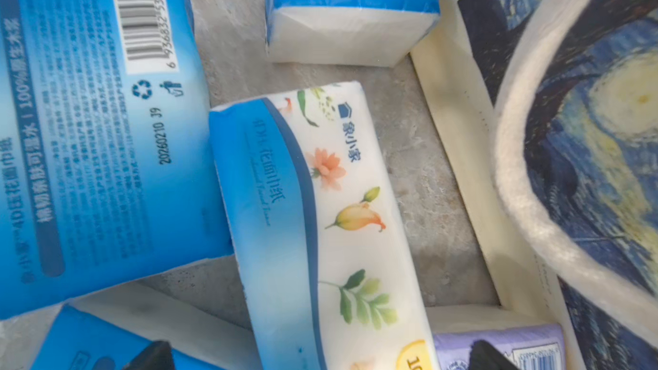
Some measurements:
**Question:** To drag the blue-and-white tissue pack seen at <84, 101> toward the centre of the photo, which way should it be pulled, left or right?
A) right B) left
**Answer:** A

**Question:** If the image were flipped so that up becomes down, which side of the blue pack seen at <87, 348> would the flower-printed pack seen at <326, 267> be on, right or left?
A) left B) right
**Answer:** B

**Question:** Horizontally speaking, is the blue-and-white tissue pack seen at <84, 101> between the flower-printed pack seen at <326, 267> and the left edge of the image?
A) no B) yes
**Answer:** B

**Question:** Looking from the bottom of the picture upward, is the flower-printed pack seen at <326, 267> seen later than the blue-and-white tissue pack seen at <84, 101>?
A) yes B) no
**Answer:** B

